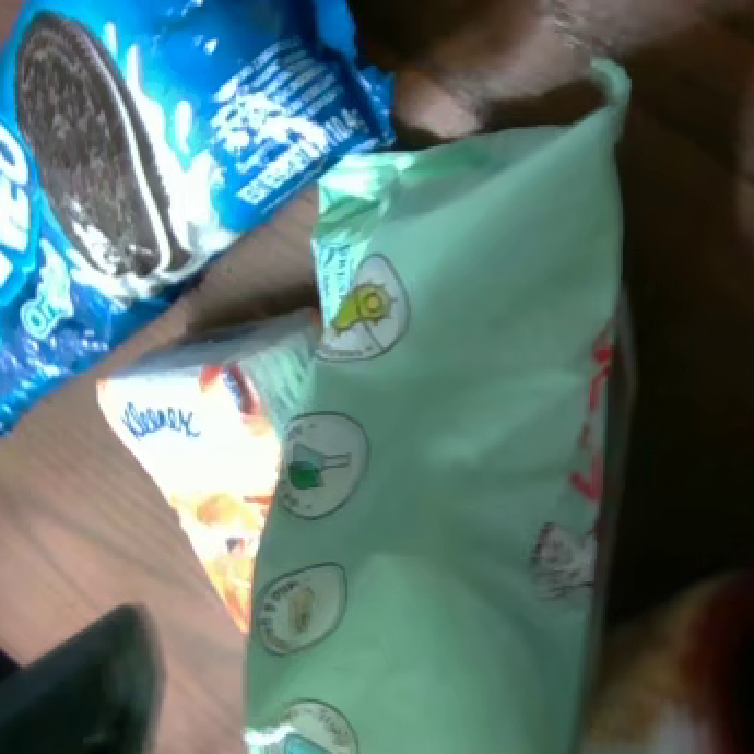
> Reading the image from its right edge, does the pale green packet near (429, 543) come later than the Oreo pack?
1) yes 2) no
2) no
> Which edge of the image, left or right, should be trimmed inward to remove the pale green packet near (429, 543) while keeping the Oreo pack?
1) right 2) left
1) right
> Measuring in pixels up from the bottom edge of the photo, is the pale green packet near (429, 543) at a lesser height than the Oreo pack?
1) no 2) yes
2) yes
